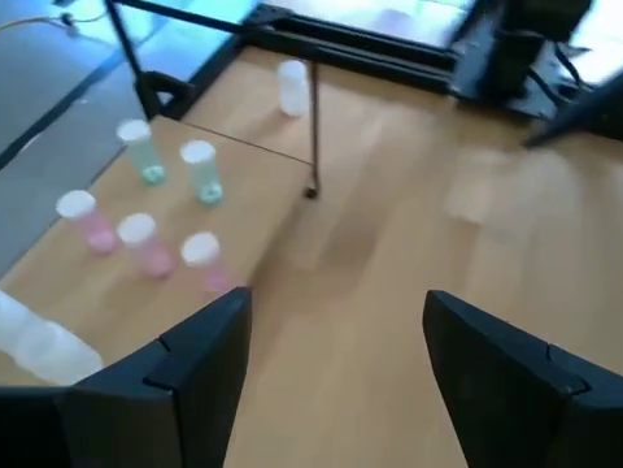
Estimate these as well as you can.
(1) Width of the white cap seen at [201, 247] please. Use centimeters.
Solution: 2.7
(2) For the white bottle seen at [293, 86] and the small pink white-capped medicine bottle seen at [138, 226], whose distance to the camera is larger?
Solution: white bottle
